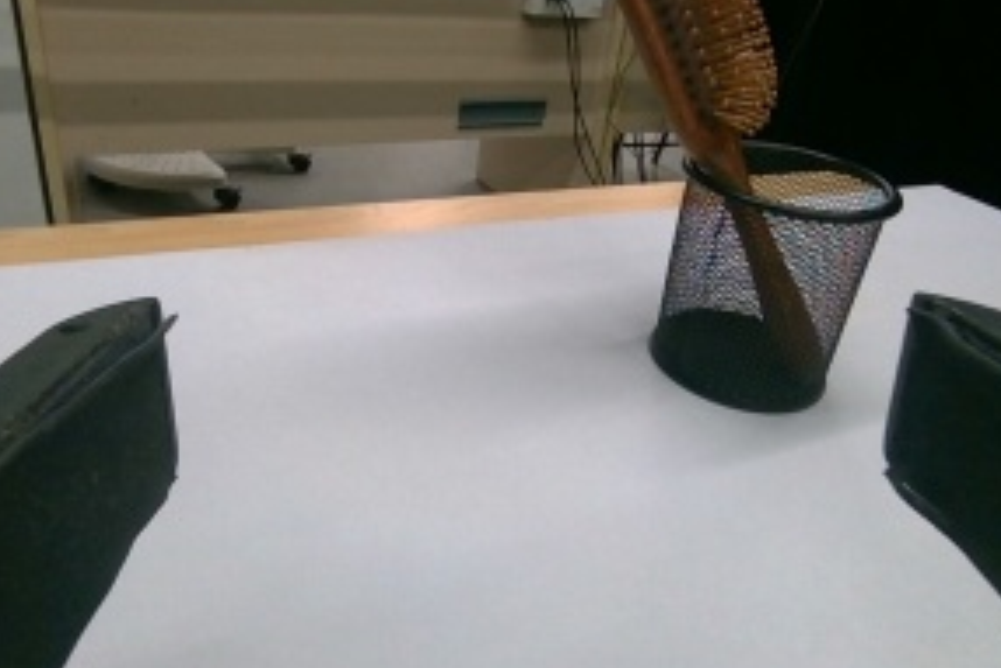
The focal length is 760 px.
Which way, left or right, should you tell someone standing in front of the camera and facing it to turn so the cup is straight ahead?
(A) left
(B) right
(A)
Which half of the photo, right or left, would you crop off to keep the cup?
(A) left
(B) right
(A)
